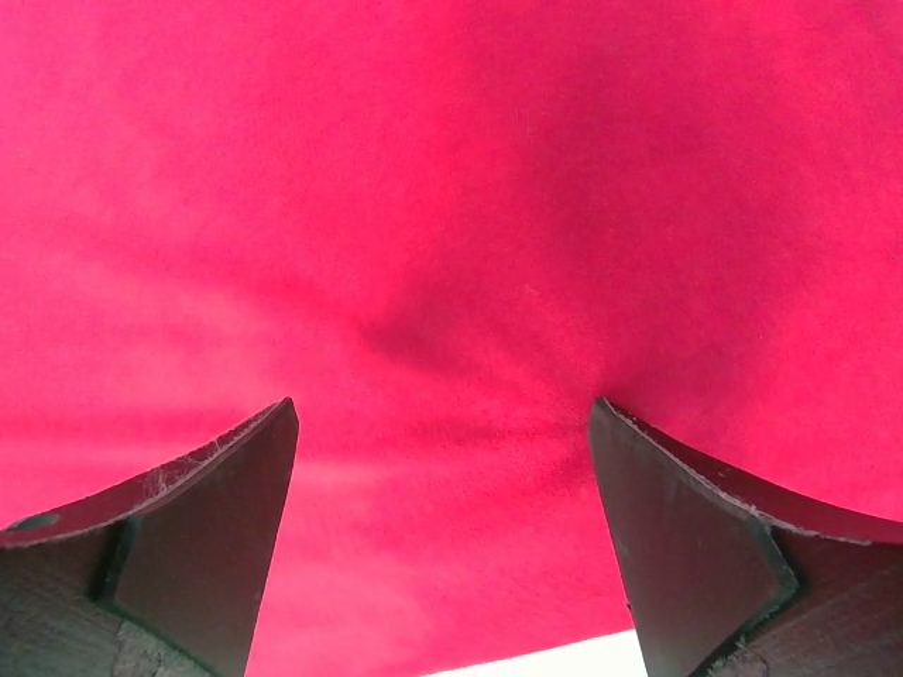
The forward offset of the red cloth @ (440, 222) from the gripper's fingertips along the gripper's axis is 3.9 cm.
